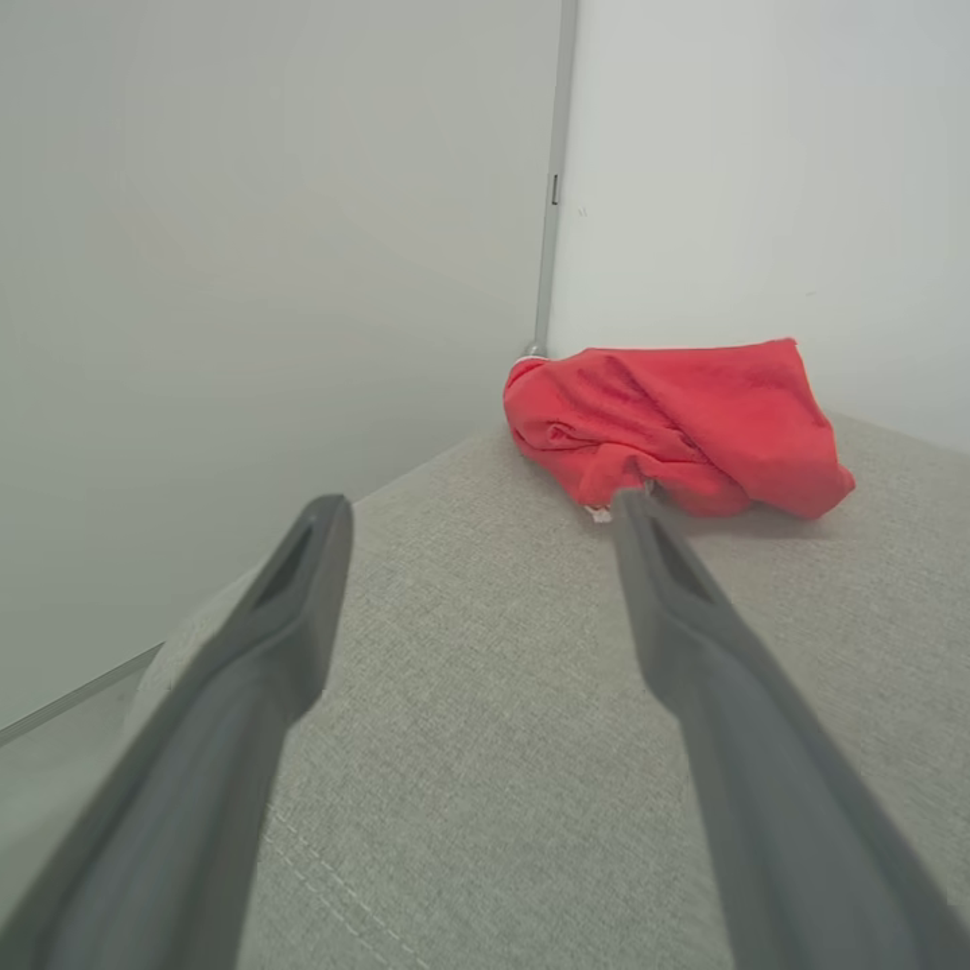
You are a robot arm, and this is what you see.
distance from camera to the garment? approx. 332 mm
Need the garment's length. approx. 168 mm
